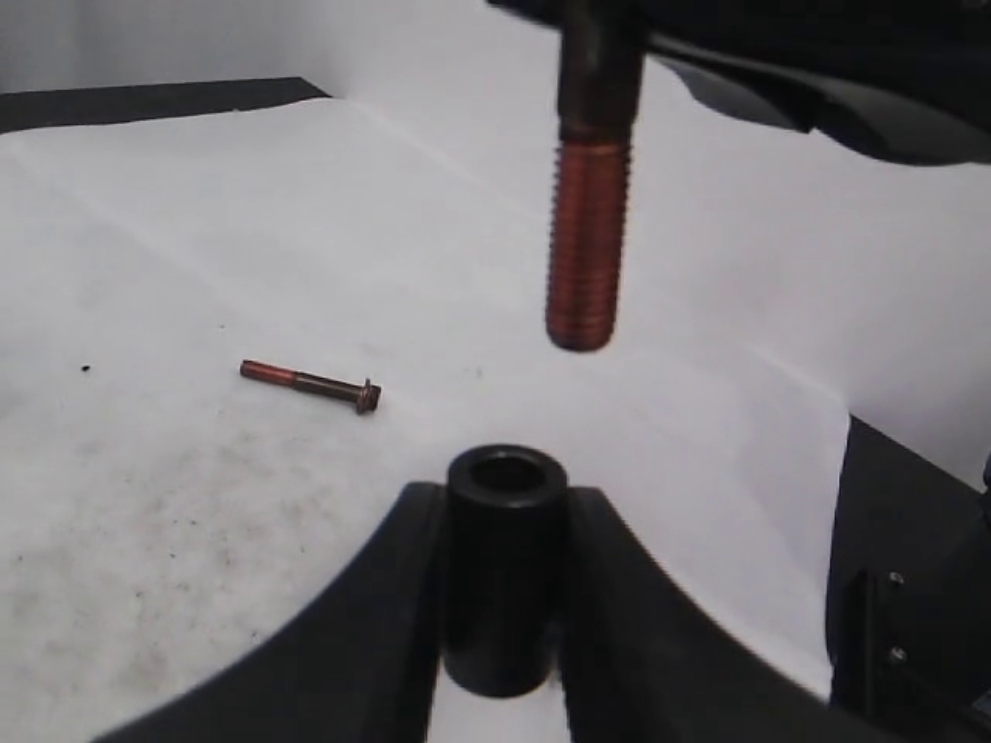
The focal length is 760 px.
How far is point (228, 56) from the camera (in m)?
0.858
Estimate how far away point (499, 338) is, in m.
0.546
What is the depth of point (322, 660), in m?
0.070
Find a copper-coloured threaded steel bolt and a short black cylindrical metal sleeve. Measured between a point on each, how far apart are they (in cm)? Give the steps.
Copper-coloured threaded steel bolt: at (589, 234), depth ≈ 9.0 cm
Short black cylindrical metal sleeve: at (504, 567), depth ≈ 10.5 cm
Offset across the image ≈ 4.5 cm
Depth offset = 10.5 - 9.0 = 1.5 cm
Distance = √(offset across the image² + depth offset²) = √(4.5² + 1.5²) = 4.7 cm
